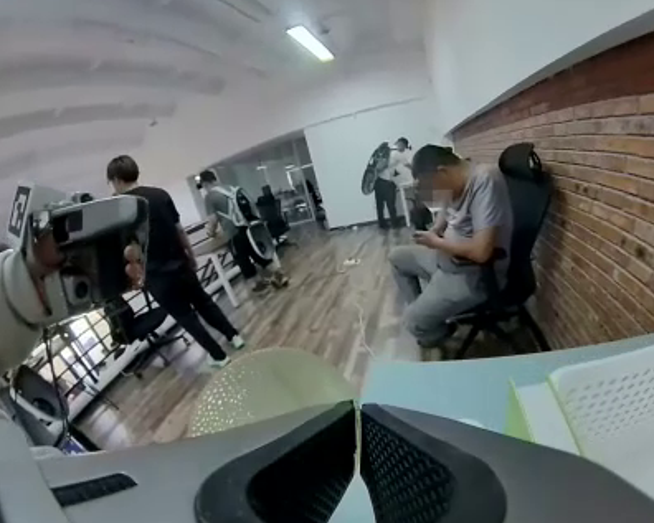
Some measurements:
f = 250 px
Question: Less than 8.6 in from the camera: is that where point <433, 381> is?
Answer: no

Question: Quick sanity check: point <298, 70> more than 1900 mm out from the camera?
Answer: yes

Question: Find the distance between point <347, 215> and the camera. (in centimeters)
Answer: 472.5 cm

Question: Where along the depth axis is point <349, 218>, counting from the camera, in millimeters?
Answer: 4739 mm

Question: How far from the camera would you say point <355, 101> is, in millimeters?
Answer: 3878 mm

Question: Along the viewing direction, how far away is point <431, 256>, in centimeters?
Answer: 132.5 cm

